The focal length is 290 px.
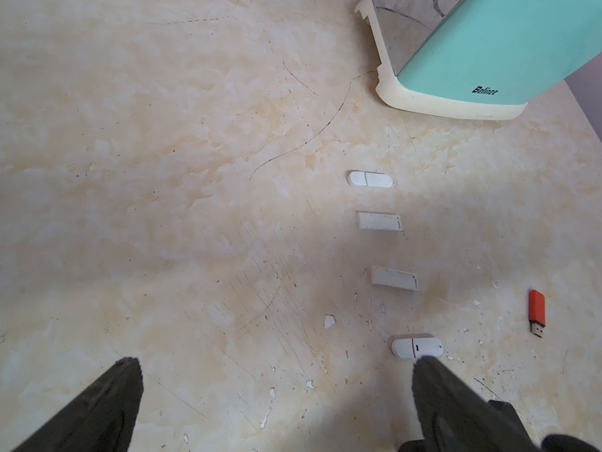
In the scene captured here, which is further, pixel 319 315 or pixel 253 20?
pixel 253 20

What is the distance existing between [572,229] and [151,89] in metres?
0.619

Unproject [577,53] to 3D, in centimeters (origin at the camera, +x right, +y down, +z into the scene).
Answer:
(33.7, -19.9, 38.1)

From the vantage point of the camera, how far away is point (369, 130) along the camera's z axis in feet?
1.265

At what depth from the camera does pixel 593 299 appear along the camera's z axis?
45.5cm

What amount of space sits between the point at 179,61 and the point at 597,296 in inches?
24.90

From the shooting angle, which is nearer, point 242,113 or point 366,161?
point 242,113

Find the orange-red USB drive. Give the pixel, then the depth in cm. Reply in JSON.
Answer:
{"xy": [537, 310], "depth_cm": 39.9}

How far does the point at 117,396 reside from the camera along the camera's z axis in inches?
3.16

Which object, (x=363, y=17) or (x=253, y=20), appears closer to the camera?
(x=253, y=20)

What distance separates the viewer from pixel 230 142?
30.2 cm

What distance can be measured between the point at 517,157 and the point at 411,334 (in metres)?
0.351

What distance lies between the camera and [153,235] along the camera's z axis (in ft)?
0.814

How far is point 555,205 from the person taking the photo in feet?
1.613

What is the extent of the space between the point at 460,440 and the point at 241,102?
0.322m

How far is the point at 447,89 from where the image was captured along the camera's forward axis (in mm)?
391

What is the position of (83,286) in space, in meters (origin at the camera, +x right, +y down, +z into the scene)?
(-0.174, 0.045, 0.218)

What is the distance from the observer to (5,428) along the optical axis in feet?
0.596
